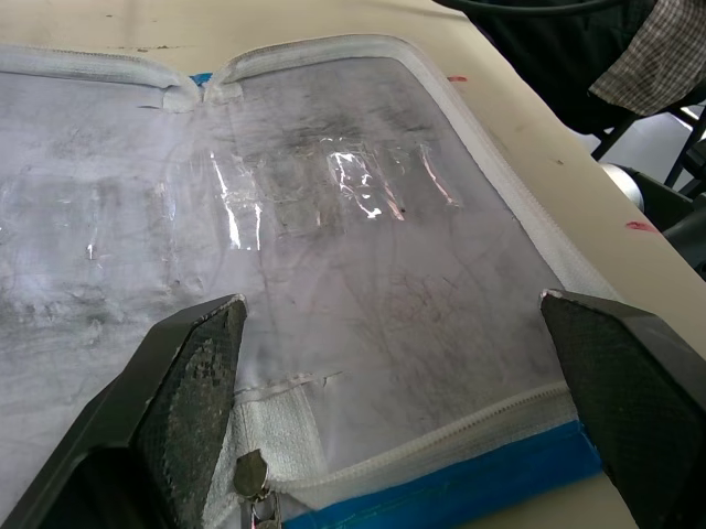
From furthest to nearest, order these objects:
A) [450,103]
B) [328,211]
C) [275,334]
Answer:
[450,103] → [328,211] → [275,334]

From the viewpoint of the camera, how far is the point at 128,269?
101 millimetres

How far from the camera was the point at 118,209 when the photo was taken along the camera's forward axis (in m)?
0.11

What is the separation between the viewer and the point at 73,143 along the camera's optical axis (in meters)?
0.12

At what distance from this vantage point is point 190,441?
67 mm

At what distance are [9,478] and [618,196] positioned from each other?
0.565ft

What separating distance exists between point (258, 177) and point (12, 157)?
0.07 metres

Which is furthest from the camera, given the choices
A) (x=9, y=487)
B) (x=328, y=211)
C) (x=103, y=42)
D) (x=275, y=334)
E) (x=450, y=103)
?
(x=103, y=42)

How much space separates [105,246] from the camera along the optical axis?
10.3 cm

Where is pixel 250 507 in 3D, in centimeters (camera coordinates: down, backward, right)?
(4.3, -7.6, -1.8)

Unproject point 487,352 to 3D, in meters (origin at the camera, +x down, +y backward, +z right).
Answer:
(0.020, -0.096, 0.030)

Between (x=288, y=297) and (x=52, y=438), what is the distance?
0.05 m

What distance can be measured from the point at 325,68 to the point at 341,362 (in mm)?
115

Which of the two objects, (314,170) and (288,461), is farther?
(314,170)

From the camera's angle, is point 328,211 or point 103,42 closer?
point 328,211

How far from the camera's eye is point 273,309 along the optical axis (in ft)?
0.33

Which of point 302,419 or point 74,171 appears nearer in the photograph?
point 302,419

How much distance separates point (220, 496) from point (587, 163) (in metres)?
0.15

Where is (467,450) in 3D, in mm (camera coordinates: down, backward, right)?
(36, -82, 22)

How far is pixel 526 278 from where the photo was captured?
110 millimetres

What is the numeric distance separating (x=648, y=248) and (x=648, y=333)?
71mm

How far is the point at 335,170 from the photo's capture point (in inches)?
5.01

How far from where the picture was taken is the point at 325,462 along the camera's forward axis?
80 millimetres
